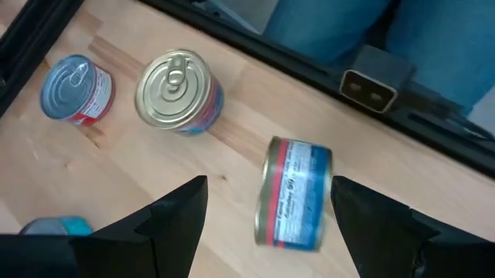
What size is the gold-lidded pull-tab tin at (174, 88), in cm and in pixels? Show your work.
True span ≈ 8.8 cm
Opposite edges: (140, 79), (223, 103)
Span in the image = sqrt((223 - 140)^2 + (103 - 79)^2) = 86 px
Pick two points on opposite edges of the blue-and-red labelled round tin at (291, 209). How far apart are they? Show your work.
True span ≈ 7.3 cm
Opposite edges: (286, 248), (302, 141)
Span in the image = sqrt((302 - 286)^2 + (248 - 141)^2) = 108 px
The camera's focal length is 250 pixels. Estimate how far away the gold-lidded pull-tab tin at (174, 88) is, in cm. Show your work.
Depth = focal length * true span / span in the image = 250 * 8.8 / 86 = 25.6 cm
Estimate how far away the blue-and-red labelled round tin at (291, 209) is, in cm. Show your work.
Depth = focal length * true span / span in the image = 250 * 7.3 / 108 = 16.9 cm
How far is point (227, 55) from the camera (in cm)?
28.6
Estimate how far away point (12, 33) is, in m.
0.372
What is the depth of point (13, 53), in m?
0.371
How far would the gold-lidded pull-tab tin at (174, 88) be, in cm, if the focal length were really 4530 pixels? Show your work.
Depth = focal length * true span / span in the image = 4530 * 8.8 / 86 = 463.5 cm
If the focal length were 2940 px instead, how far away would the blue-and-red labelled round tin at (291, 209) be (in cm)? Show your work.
Depth = focal length * true span / span in the image = 2940 * 7.3 / 108 = 198.7 cm
